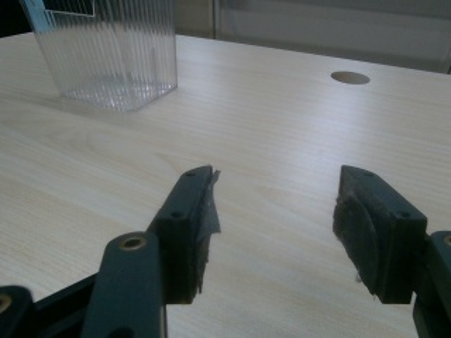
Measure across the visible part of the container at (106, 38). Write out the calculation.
True size: about 12.2 cm
Edges: (44, 55), (175, 55)
Apparent size = 175 - 44 = 131 px
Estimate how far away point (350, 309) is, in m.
0.140
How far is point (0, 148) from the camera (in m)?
0.237
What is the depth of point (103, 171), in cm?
21.8
